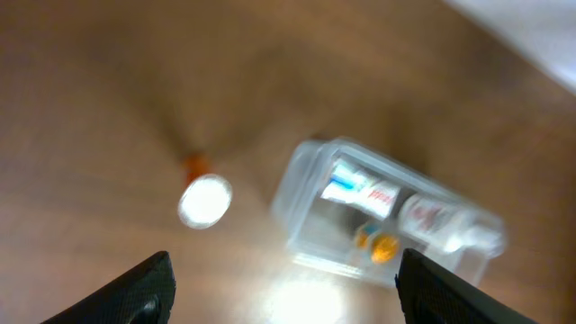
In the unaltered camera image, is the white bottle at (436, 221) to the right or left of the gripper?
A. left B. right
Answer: B.
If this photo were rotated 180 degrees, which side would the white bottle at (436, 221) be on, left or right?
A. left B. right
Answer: A.
